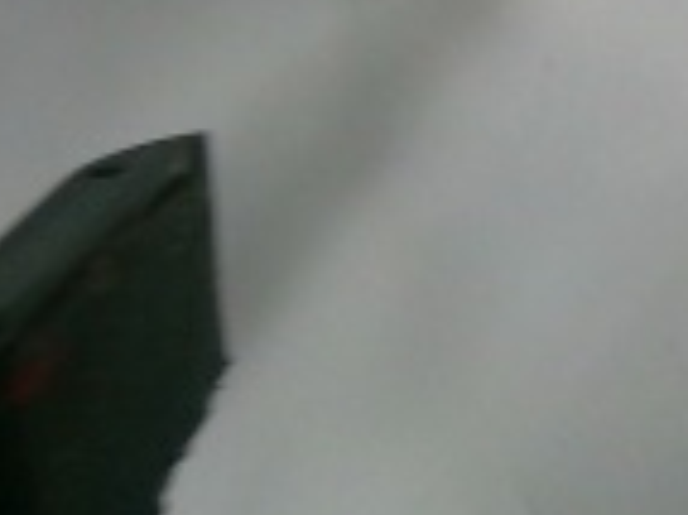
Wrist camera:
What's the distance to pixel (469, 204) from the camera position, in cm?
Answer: 20.2 centimeters
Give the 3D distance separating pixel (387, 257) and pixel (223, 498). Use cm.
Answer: 5.8 centimeters
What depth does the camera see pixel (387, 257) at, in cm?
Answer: 20.5 centimeters
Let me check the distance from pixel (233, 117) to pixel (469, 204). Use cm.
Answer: 4.7 centimeters
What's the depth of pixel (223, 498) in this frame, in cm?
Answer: 21.7 centimeters
